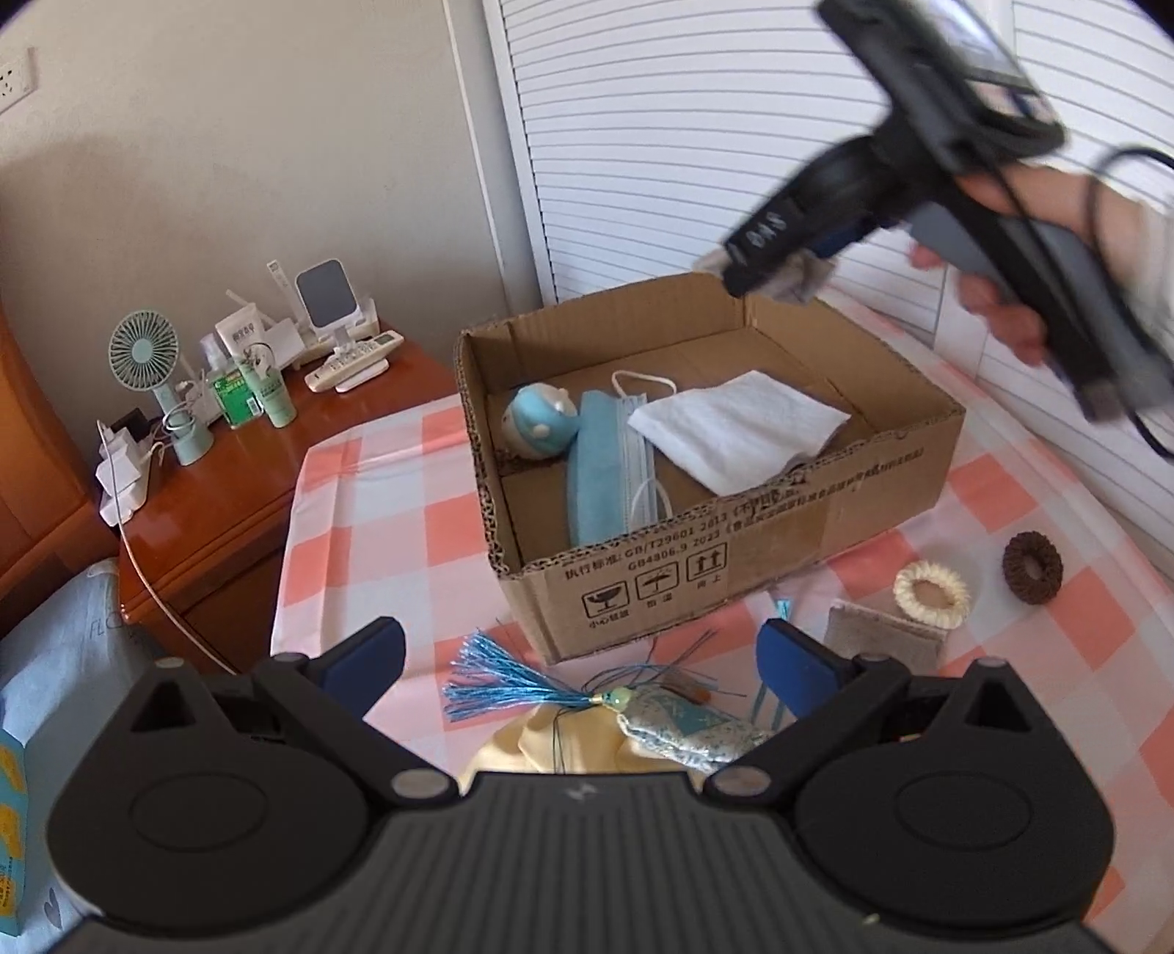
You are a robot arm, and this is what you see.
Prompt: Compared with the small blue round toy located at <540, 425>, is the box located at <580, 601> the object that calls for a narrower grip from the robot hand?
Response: no

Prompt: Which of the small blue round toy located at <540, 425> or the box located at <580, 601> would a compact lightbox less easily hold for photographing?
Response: the box

